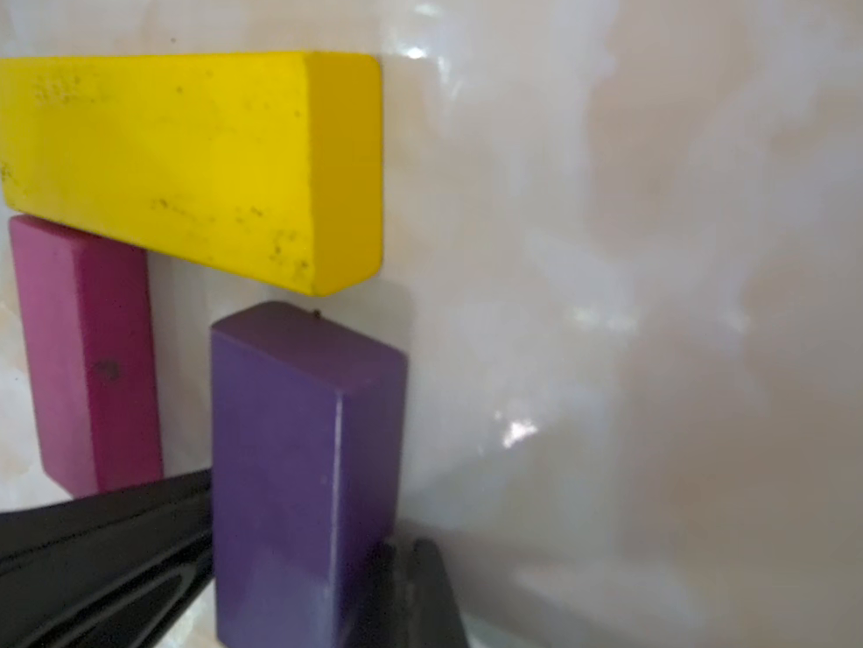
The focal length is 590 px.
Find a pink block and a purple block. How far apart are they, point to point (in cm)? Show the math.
Pink block: pixel (82, 276), depth ≈ 11.6 cm
Purple block: pixel (310, 385), depth ≈ 8.0 cm
Gap in the image plane ≈ 5.3 cm
Depth gap = 11.6 - 8.0 = 3.6 cm
Distance = sqrt(gap in the image plane^2 + depth gap^2) = sqrt(5.3^2 + 3.6^2) = 6.4 cm
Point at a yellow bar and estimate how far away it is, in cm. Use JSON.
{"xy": [217, 158], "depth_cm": 8.5}
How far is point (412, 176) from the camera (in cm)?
8.6
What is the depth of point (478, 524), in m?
0.092
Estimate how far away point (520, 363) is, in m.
0.082
